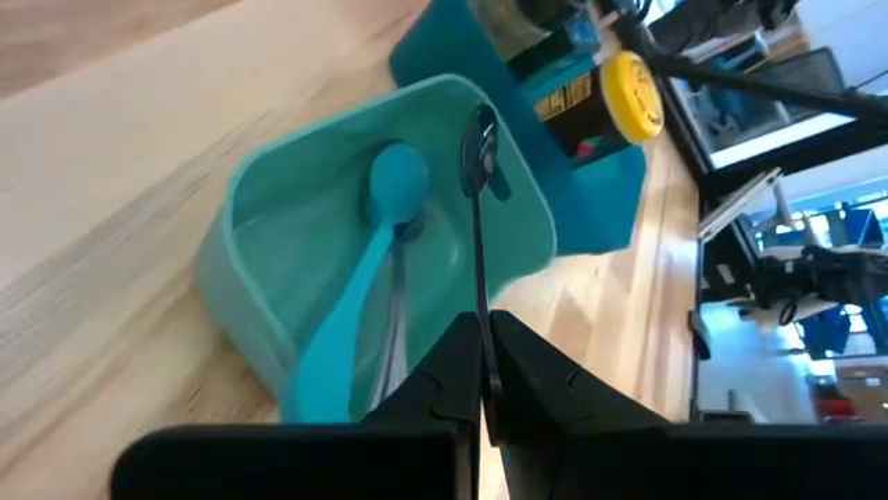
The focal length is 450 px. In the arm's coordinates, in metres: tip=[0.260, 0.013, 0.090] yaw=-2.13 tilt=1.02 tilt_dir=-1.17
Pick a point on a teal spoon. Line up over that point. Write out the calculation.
Teal spoon: pixel (364, 278)
Spot straight below the gripper: (291, 382)
Offset right in the image ≈ 0.000 m
Offset up in the image ≈ 0.031 m
Image right, in the arm's axes = (cos(yaw), sin(yaw)) = (cos(-2.13), sin(-2.13)) = (-0.531, -0.848)
Image up, in the arm's axes = (-sin(yaw), cos(yaw)) = (0.848, -0.531)
Move = offset right × image right + offset up × image up = 0.000 × (-0.531, -0.848) + 0.031 × (0.848, -0.531) = (0.026, -0.016) m
Target = tip + move = (0.260, 0.013) + (0.026, -0.016) = (0.286, -0.003) m
Length of the move = √(0.026² + (-0.016)²) = 0.031 m
Lined up to begin with (within 0.02 m)? 0.031 ≥ 0.02, so no
